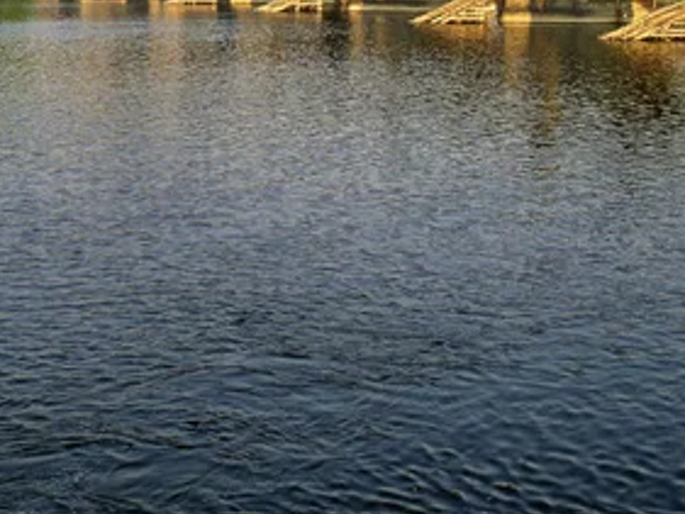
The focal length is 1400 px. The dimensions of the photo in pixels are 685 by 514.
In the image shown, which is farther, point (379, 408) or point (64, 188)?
point (64, 188)

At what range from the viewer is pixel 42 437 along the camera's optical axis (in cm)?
1789

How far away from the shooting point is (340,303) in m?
24.0

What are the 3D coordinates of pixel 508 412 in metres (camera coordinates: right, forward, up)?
(2.23, 19.07, -2.09)

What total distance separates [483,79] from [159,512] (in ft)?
141

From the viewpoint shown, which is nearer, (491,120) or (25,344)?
(25,344)

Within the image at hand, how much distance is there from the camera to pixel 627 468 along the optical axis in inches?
685

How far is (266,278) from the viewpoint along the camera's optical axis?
25.4m

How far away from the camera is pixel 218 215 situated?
1197 inches

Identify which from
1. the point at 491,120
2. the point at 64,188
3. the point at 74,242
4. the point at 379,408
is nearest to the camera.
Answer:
the point at 379,408

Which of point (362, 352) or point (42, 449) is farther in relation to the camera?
point (362, 352)

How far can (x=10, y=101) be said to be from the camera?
4995cm

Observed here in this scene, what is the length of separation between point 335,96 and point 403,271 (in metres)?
26.4

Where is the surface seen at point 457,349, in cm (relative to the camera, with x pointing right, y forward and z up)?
(176, 2165, -142)

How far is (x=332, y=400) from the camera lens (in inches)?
765

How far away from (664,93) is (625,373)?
33235 mm

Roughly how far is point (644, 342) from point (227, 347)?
6.52 metres

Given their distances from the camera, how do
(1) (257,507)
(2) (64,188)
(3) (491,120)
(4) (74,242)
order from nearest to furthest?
(1) (257,507), (4) (74,242), (2) (64,188), (3) (491,120)

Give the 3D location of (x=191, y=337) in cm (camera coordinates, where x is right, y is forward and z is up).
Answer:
(-238, 2203, -126)

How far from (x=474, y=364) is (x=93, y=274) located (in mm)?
7979

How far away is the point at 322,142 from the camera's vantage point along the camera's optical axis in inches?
1598

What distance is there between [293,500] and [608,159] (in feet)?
76.4

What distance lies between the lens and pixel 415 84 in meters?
55.4
